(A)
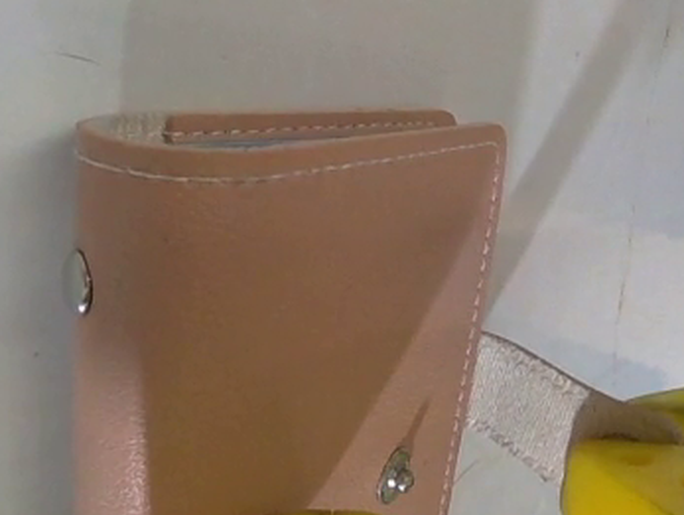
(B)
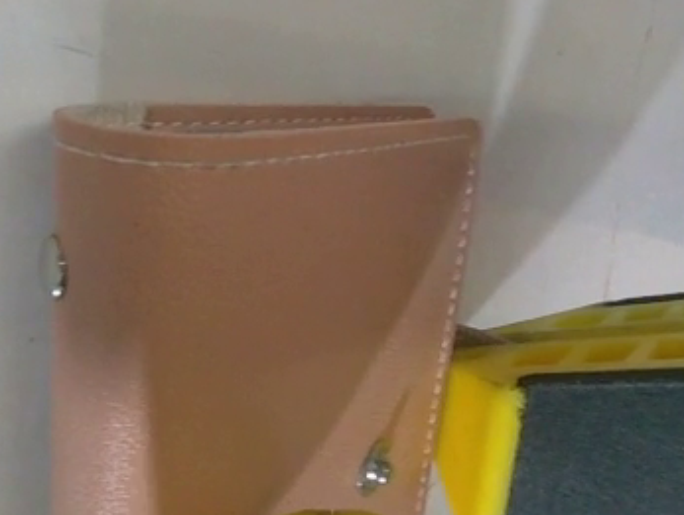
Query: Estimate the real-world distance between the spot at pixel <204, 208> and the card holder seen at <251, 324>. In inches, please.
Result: 0.7in
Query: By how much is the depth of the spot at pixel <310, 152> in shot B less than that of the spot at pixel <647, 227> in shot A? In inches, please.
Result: 5.3in
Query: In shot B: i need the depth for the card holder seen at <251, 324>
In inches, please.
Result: 3.6in
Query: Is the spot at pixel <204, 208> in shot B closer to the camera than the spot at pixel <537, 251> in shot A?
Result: yes
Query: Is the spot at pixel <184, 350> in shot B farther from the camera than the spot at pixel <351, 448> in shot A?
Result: no
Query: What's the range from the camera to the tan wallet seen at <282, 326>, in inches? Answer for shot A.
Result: 3.6in
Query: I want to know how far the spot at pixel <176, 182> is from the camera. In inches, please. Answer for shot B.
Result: 3.1in
